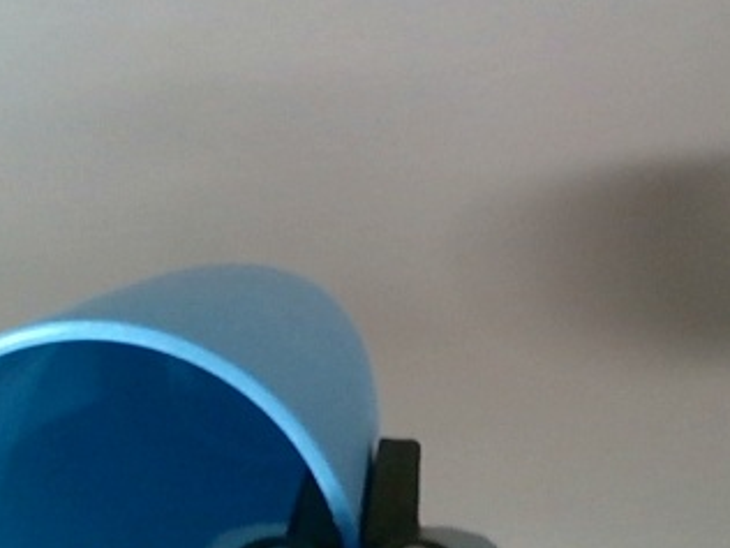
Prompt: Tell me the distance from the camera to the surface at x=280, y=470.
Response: Approximately 21.9 centimetres

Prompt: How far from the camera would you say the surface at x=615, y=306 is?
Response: Approximately 34.1 centimetres

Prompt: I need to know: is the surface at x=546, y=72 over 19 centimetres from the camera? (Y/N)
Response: Y

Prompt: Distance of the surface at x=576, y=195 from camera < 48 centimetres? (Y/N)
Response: Y

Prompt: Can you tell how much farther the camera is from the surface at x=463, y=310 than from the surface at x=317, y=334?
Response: Approximately 7.2 centimetres

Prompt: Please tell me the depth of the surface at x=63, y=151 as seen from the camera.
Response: Approximately 44.7 centimetres

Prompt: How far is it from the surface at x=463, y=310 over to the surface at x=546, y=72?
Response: Approximately 10.8 centimetres

